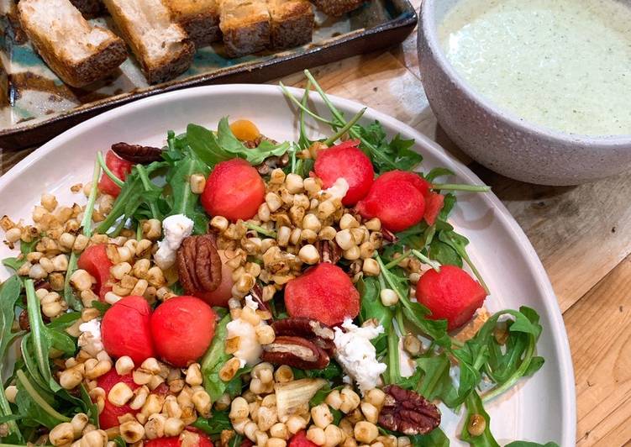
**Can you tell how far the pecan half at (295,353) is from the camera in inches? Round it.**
15 inches

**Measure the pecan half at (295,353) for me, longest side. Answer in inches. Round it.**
1 inch

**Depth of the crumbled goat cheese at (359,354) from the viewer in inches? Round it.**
15 inches

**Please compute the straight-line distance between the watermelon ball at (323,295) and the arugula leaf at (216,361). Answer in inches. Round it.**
2 inches

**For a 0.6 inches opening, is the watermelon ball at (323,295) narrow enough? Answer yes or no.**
no

